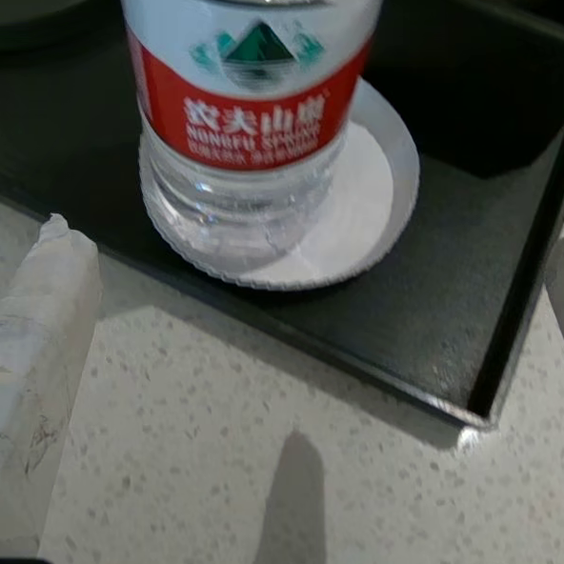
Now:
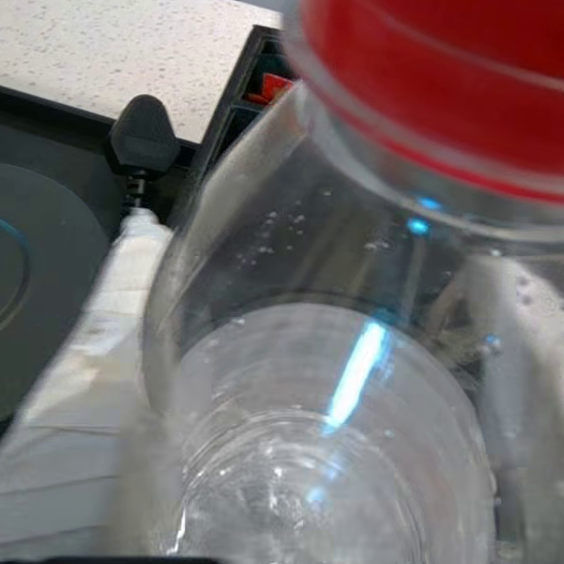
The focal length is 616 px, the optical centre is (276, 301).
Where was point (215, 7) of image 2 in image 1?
out of view
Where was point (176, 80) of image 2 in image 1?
out of view
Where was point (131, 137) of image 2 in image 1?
out of view
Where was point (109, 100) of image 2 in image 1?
out of view
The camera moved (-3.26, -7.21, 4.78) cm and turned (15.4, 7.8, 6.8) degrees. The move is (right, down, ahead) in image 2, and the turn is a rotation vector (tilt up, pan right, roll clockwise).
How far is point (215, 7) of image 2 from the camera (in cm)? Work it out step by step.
Same point in image 1: out of view, so can't triangulate
Depth by eye ≈ 39.5 cm
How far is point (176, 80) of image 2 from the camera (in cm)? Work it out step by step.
Same point in image 1: out of view, so can't triangulate
Depth by eye ≈ 33.4 cm
